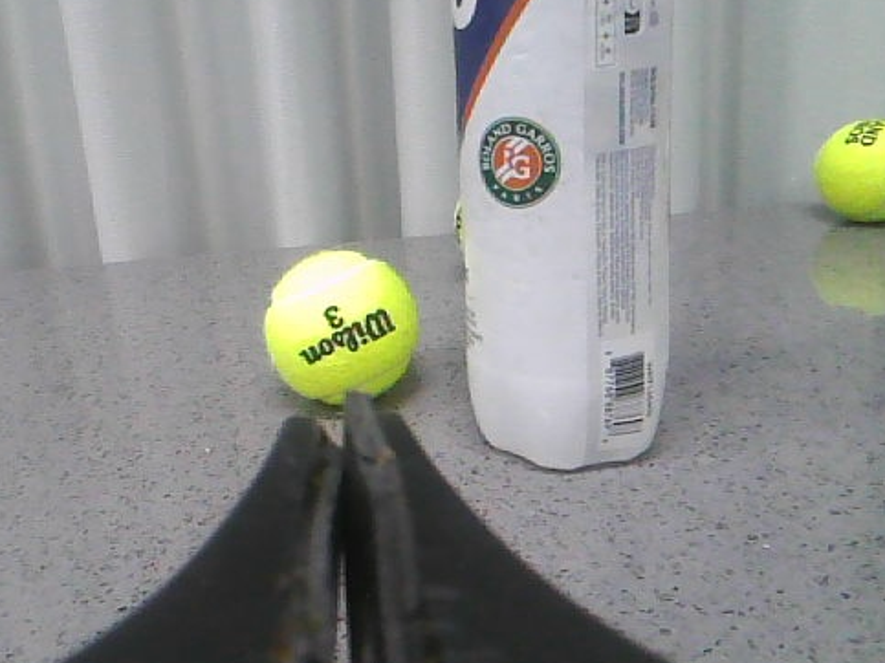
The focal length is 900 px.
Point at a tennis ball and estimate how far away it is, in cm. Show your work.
Position in the image: (343, 310)
Opposite edges: (270, 303), (412, 351)
Size in pixels = √((412 - 270)² + (351 - 303)²) = 150 px
Actual size ≈ 6.4 cm
Depth = focal length × actual size / size in pixels = 900 × 6.4 / 150 = 38.4 cm
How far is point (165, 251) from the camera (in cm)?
68.9
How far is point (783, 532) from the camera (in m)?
0.281
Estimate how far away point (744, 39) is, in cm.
65.9
